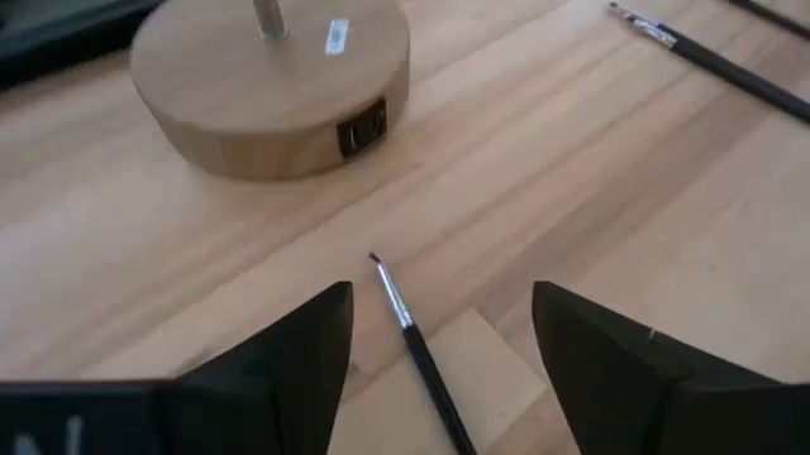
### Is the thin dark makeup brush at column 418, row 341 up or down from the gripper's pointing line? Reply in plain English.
Move the gripper down.

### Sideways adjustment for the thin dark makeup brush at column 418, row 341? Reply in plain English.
Just about 0.6 centimeters left.

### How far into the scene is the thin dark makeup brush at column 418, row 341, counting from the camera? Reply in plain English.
It's about 15.6 centimeters away.

